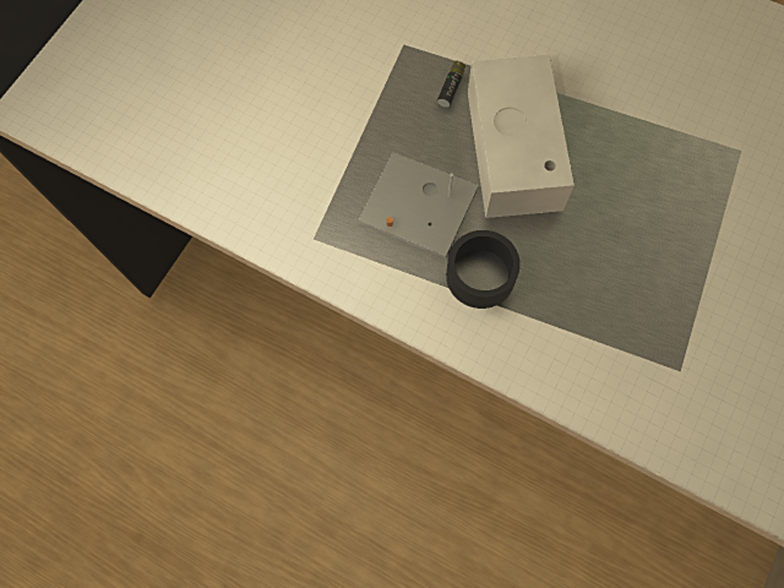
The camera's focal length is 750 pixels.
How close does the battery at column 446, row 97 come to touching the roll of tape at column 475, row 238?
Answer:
around 21.9 centimetres
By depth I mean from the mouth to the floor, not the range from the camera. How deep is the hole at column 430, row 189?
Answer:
around 0.8 centimetres
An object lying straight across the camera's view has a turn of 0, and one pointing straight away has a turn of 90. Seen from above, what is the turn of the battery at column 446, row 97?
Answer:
around 69 deg
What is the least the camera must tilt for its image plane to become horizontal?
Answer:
around 19 deg
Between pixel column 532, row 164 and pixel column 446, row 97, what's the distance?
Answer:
around 18.7 centimetres
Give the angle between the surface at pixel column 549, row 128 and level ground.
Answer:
around 0 deg
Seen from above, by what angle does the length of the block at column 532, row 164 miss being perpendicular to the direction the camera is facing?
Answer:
around 85 deg
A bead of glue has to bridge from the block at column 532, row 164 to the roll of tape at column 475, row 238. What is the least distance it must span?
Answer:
around 4.0 centimetres
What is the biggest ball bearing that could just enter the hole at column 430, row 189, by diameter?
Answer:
around 2.2 centimetres
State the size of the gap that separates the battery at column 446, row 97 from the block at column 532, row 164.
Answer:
around 1.5 centimetres
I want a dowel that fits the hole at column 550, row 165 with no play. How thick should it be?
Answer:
around 1.5 centimetres
